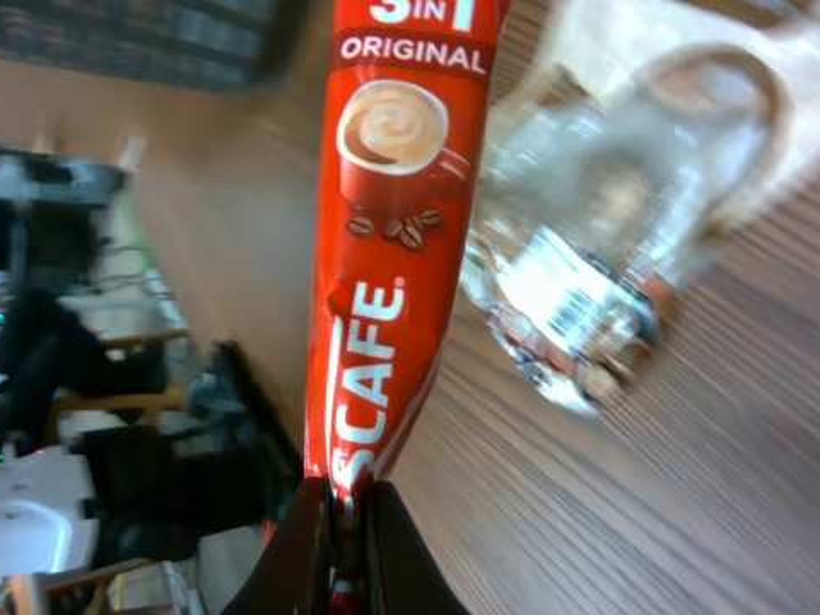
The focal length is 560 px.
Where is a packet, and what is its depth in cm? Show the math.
Location: (415, 48)
Opposite edges: (316, 245), (459, 272)
Size in the image = sqrt((459 - 316)**2 + (272 - 245)**2) = 146 px
Actual size ~ 2.3 cm
Depth = focal length * actual size / size in the image = 560 * 2.3 / 146 = 8.8 cm
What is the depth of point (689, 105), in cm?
22.1
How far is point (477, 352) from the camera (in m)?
0.327
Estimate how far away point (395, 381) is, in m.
0.086
